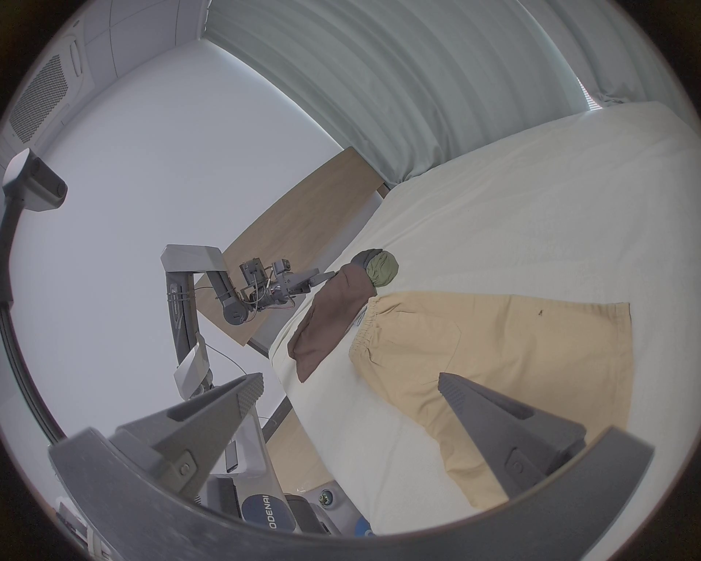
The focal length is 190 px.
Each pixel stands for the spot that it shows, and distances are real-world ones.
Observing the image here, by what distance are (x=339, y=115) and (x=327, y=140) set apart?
215 mm

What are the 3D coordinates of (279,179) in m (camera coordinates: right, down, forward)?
(-0.444, -0.649, 1.077)

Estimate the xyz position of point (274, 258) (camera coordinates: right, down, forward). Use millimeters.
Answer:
(-404, -127, 980)

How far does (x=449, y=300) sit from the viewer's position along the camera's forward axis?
1.029ft

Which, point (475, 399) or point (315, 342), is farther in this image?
point (315, 342)

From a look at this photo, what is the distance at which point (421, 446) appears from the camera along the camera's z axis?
0.681ft

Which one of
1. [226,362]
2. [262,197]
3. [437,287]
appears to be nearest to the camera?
[437,287]

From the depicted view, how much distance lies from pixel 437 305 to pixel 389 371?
0.147 m

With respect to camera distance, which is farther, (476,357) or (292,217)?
(292,217)

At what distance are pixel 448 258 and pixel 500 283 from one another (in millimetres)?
169

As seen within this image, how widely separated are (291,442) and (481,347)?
119.6 cm

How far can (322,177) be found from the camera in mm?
1156

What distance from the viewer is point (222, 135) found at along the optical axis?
0.881m

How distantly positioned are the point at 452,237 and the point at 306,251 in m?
0.798

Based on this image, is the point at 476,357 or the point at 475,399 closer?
the point at 475,399

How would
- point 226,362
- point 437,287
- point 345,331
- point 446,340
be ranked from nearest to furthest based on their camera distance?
point 446,340 → point 437,287 → point 345,331 → point 226,362

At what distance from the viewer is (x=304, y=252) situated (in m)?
1.066

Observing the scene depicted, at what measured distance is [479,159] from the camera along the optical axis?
69.8cm

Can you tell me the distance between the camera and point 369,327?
413 millimetres

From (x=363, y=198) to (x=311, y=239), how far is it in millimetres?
512

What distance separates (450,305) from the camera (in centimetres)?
30.6

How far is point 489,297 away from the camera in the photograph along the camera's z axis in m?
0.263

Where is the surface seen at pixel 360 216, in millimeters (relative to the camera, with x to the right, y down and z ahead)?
(76, -460, 1306)
